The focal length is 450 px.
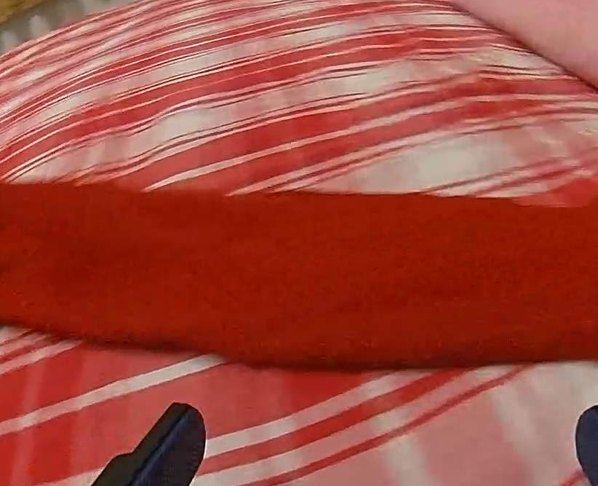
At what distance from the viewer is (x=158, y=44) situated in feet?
1.72

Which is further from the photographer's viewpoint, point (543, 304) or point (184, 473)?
point (543, 304)

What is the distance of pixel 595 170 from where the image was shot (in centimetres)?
22.2

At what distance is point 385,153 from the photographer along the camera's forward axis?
0.844 ft

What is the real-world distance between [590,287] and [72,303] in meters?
0.24

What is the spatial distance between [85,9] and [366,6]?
1.81 meters

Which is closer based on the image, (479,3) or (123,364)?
(123,364)

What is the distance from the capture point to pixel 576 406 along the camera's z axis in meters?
0.12

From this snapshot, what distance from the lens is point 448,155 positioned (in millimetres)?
247

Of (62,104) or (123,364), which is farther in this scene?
(62,104)

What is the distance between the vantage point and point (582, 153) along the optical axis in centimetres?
23.7

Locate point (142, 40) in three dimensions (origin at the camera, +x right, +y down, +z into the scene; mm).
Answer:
(-233, -285, 566)

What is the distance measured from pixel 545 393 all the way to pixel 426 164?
0.15 m

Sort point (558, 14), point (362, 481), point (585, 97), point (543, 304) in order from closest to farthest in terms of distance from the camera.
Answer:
point (362, 481)
point (543, 304)
point (585, 97)
point (558, 14)

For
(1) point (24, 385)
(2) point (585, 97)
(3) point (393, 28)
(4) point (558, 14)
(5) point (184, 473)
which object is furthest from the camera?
(3) point (393, 28)

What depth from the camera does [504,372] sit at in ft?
0.45

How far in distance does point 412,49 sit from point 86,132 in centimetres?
30.6

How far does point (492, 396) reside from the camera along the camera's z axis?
0.13 meters

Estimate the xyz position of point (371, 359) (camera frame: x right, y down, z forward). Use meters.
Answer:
(0.025, 0.041, 0.152)

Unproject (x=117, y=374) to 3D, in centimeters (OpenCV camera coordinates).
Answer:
(-7.9, 5.3, 17.3)

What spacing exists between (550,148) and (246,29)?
15.41 inches

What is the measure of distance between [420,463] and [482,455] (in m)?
0.02

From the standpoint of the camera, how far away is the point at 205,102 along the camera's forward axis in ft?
1.16
